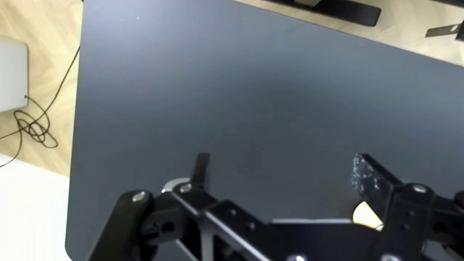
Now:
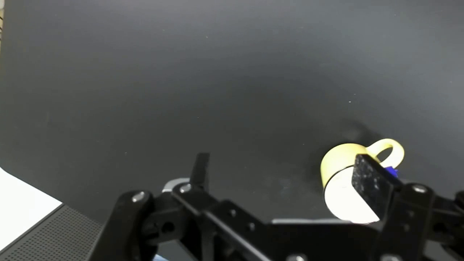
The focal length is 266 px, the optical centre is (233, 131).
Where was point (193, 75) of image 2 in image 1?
[234, 167]
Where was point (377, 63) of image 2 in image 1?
[380, 136]
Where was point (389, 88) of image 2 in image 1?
[394, 153]
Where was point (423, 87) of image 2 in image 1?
[420, 148]
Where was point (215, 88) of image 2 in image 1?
[254, 174]
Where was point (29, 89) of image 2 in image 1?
[98, 198]
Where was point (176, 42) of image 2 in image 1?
[217, 145]
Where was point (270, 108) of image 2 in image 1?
[301, 182]
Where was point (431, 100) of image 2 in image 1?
[429, 156]
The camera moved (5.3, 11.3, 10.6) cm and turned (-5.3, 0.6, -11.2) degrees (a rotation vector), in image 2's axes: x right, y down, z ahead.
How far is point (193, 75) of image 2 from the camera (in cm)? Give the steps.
Match in image 1: (234, 167)
Lens distortion: small
Without the rotation = (234, 167) rotated by (5.3, -0.6, 11.2) degrees = (227, 142)
Parallax in y = 142 - 75 = 67 px
Pixels from centre = 142 - 131 = 11 px
Depth = (focal length * move down - pixels from centre * move ahead) / parallax = (266 * 11.3 - 11 * 10.6) / 67 = (3005.8 - 116.6) / 67 = 2889.2 / 67 = 43.1 cm
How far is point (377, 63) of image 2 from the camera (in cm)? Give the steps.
Match in image 1: (380, 136)
Lens distortion: small
Without the rotation = (380, 136) rotated by (5.3, -0.6, 11.2) degrees = (375, 140)
Parallax in y = 140 - 63 = 77 px
Pixels from centre = 140 - 131 = 9 px
Depth = (focal length * move down - pixels from centre * move ahead) / parallax = (266 * 11.3 - 9 * 10.6) / 77 = (3005.8 - 95.4) / 77 = 2910.4 / 77 = 37.8 cm
